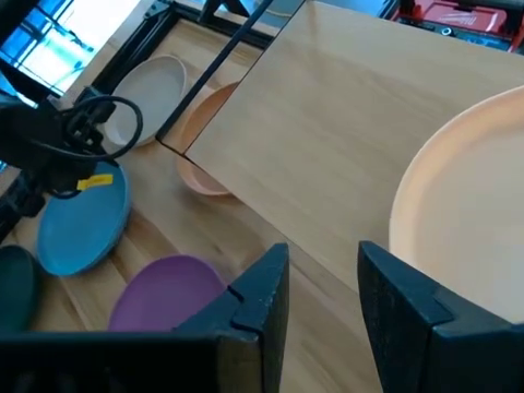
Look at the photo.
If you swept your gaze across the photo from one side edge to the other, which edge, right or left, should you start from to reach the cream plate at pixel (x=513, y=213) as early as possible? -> Right.
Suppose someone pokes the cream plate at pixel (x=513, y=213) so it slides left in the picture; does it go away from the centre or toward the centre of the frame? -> Toward the centre.
